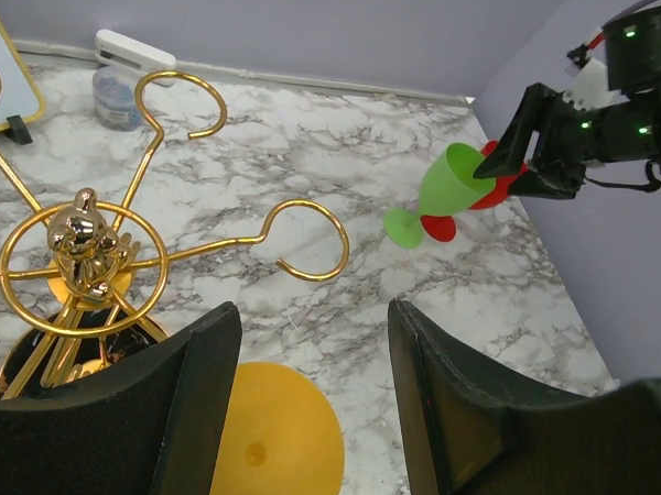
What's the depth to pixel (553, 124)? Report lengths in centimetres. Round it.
Roughly 45 cm
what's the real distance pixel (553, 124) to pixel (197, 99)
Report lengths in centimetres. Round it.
Roughly 48 cm
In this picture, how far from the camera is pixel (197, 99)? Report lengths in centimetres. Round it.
Roughly 64 cm
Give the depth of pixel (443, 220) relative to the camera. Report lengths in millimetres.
Roughly 743 mm
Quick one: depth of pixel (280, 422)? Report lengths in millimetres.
Roughly 180 mm
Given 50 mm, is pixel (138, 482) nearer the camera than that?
No
